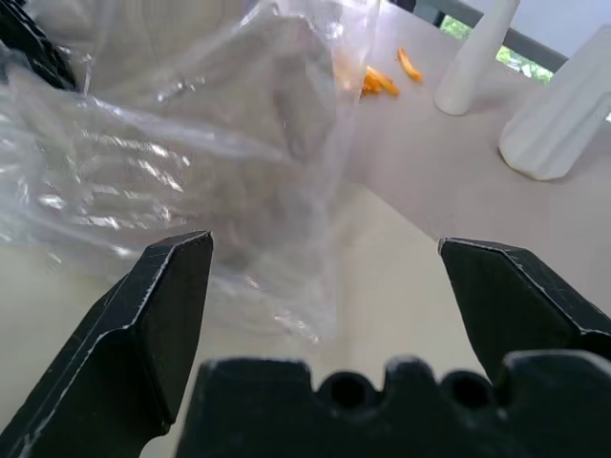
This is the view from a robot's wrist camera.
Pixel (458, 93) appears at a camera distance of 14 inches.
The distance from the camera to pixel (339, 246) is 9 inches.
The estimated depth of pixel (465, 261) from the camera is 4 inches.
The depth at pixel (327, 205) is 10 inches.
In camera coordinates, pixel (168, 298) has a depth of 3 inches.
The camera is separated from pixel (167, 289) by 3 inches.
